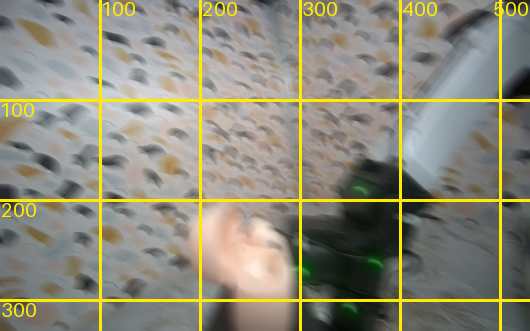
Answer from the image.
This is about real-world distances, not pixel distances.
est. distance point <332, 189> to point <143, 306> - 84.1 cm
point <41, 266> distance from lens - 45.8 cm
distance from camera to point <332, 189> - 93.2 cm
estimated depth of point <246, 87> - 83.0 cm
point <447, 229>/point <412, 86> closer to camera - point <447, 229>
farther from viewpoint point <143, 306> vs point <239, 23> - point <239, 23>
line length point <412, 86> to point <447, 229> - 43.4 cm
